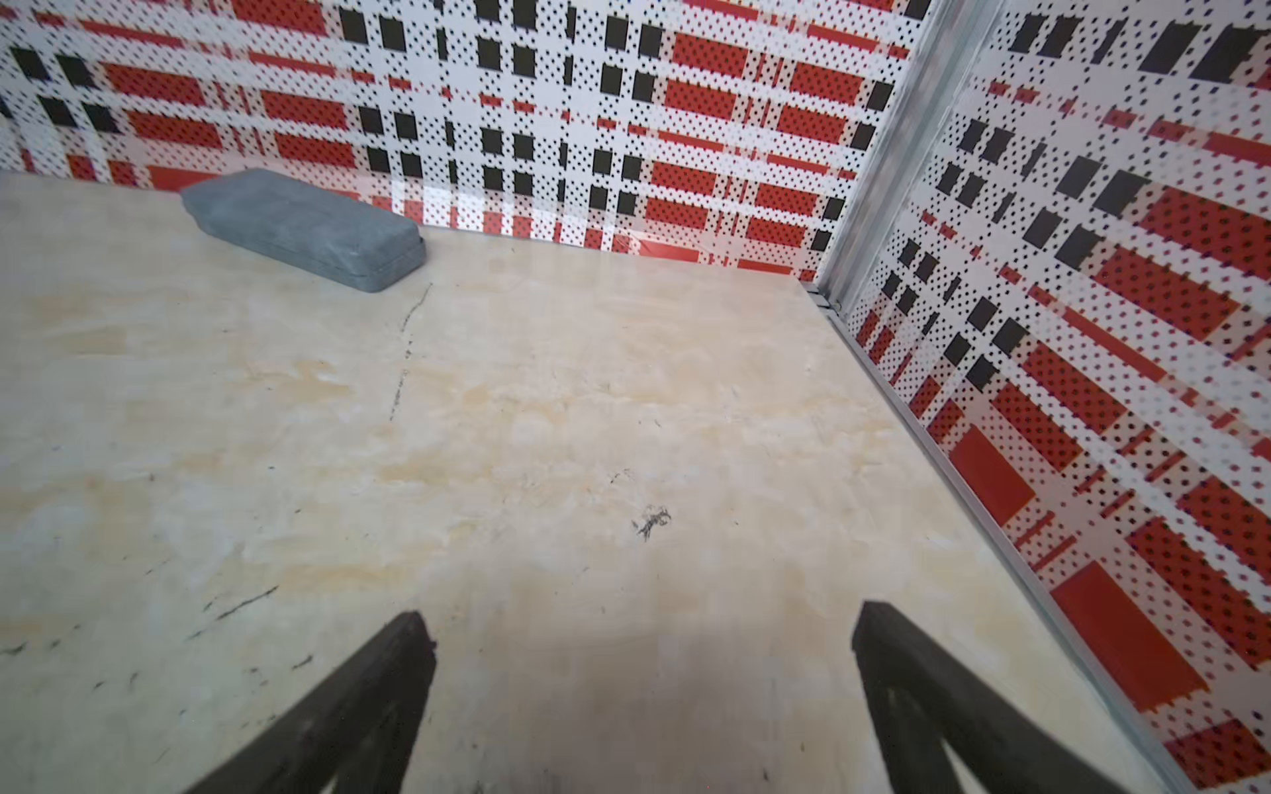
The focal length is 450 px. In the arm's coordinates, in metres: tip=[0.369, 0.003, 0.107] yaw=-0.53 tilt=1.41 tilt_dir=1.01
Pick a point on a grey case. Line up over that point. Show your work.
Grey case: at (303, 230)
Spot straight below the gripper: (598, 789)
Offset right in the image: about -0.241 m
Offset up in the image: about 0.275 m
Image right, in the arm's axes = (cos(yaw), sin(yaw)) = (cos(-0.53), sin(-0.53)) = (0.863, -0.506)
Image up, in the arm's axes = (-sin(yaw), cos(yaw)) = (0.506, 0.863)
Move = offset right * image right + offset up * image up = -0.241 * (0.863, -0.506) + 0.275 * (0.506, 0.863) = (-0.069, 0.359) m
New position = tip + move = (0.369, 0.003) + (-0.069, 0.359) = (0.300, 0.362) m
Distance to move = sqrt((-0.069)^2 + 0.359^2) = 0.366 m
Lined up before moving (within 0.02 m)? 0.366 >= 0.02, so no
